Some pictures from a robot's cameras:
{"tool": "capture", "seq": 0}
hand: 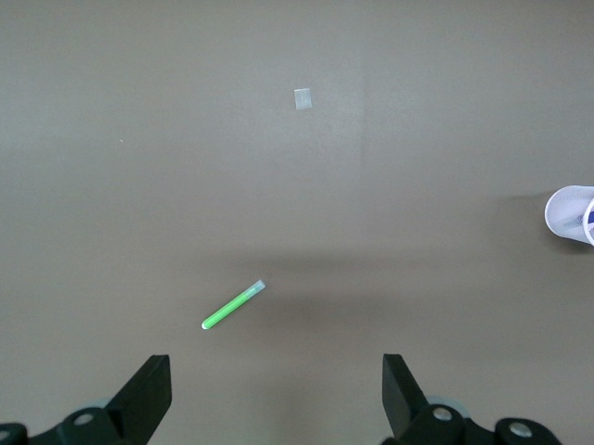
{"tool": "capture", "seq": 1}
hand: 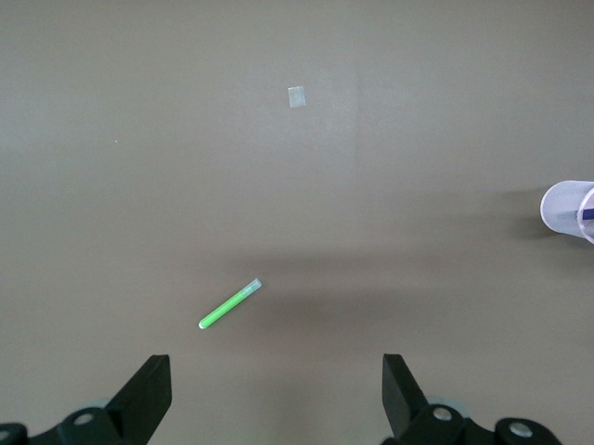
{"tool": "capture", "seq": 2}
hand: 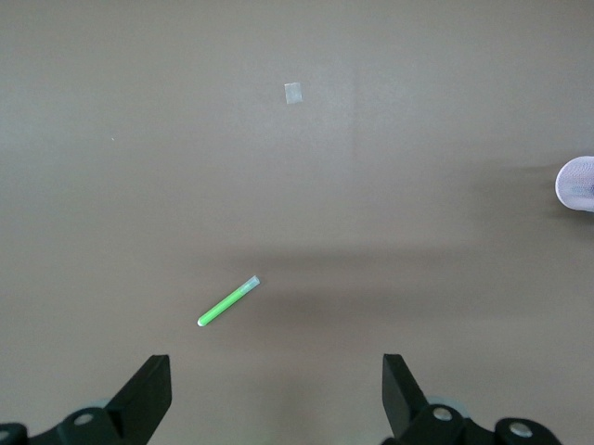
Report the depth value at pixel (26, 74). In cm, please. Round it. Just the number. 58
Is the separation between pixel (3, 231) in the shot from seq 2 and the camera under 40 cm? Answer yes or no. no
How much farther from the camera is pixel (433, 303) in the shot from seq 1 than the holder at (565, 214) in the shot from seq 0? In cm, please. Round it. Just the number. 8
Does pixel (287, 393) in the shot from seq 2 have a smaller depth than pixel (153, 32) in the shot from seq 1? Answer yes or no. no
